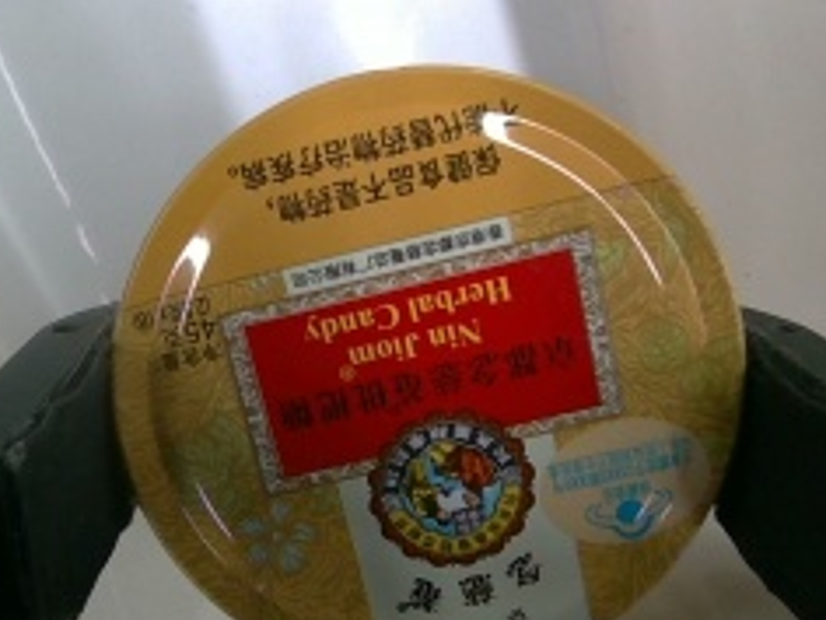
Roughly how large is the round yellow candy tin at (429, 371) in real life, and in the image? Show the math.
Physical size ≈ 6.5 cm
Edges: (208, 593), (646, 155)
Size in the image = √((646 - 208)² + (593 - 155)²) = 619 px
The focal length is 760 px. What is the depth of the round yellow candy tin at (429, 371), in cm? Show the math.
Distance = focal length × physical size / size in the image = 760 × 6.5 / 619 = 8.0 cm
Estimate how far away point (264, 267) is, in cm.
7.6
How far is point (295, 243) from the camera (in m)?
0.075
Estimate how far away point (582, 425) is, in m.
0.079
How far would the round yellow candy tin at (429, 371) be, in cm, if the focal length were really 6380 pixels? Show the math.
Distance = focal length × physical size / size in the image = 6380 × 6.5 / 619 = 67.0 cm
